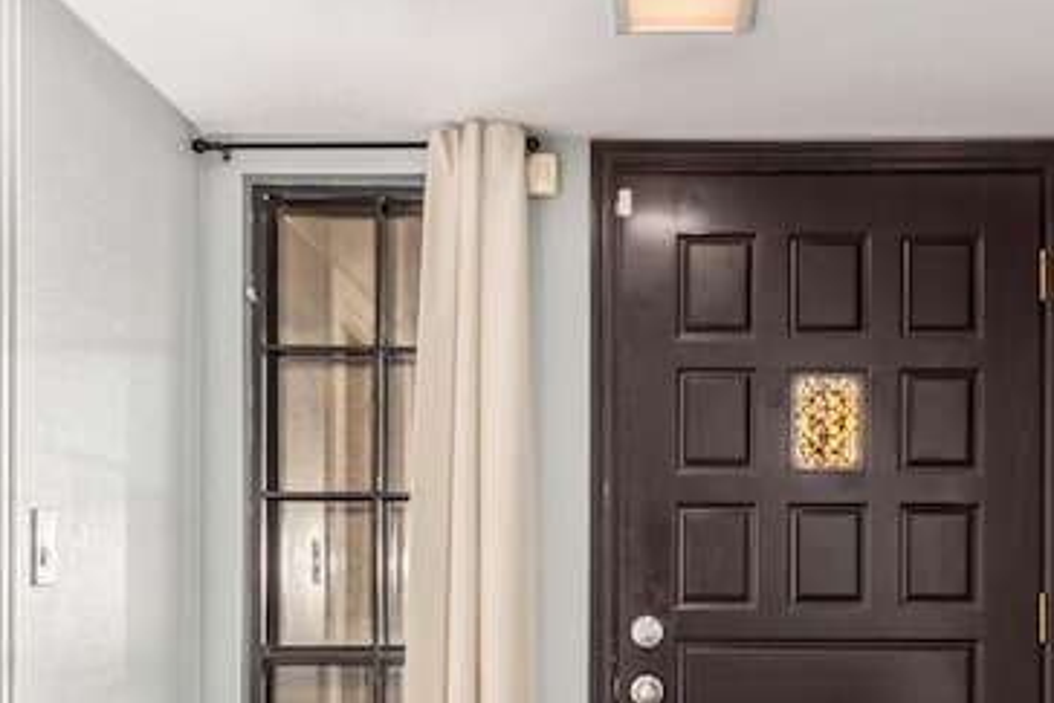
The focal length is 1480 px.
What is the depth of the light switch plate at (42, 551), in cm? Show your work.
Opposite edges: (41, 506), (43, 588)
True size ≈ 14.3 cm
Size in pixels = √((43 - 41)² + (588 - 506)²) = 82 px
Distance from the camera = focal length × true size / size in pixels = 1480 × 14.3 / 82 = 258.1 cm
